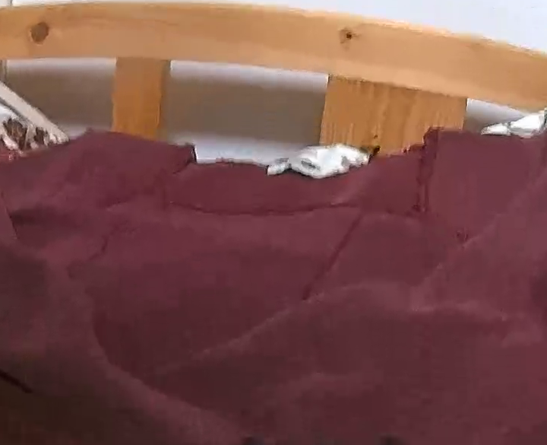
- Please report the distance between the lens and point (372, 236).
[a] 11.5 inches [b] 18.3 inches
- a
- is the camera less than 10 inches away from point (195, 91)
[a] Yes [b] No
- b
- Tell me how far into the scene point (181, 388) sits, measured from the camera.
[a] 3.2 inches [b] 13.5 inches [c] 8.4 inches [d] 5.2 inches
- c
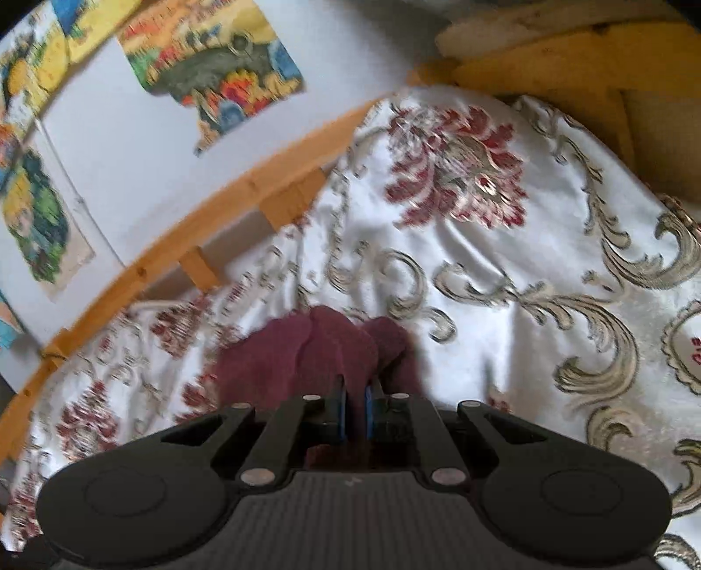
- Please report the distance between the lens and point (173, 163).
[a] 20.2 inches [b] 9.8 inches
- a
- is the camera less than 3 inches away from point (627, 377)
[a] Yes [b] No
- b
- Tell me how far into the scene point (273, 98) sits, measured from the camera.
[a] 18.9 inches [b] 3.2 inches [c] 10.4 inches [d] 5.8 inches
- a
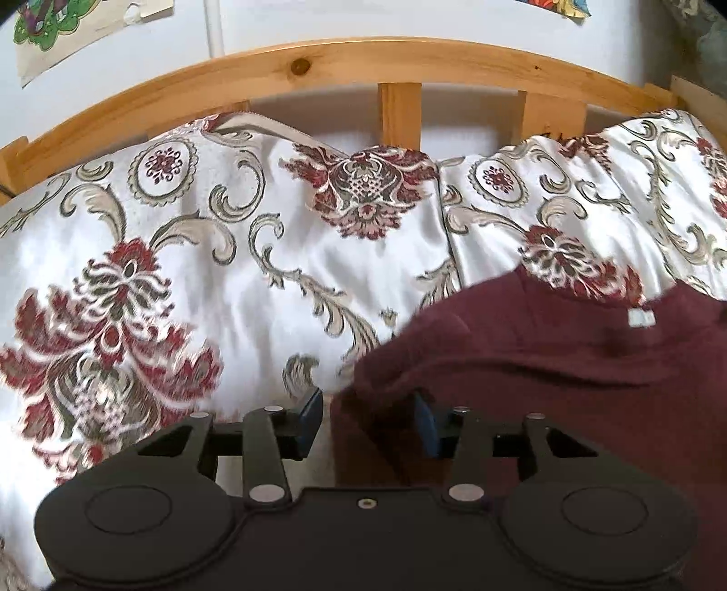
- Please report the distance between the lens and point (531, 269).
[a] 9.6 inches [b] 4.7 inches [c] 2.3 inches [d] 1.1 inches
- a
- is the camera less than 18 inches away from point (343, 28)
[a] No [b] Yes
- b
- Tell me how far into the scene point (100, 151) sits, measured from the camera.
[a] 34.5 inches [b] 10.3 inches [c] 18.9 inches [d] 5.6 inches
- b
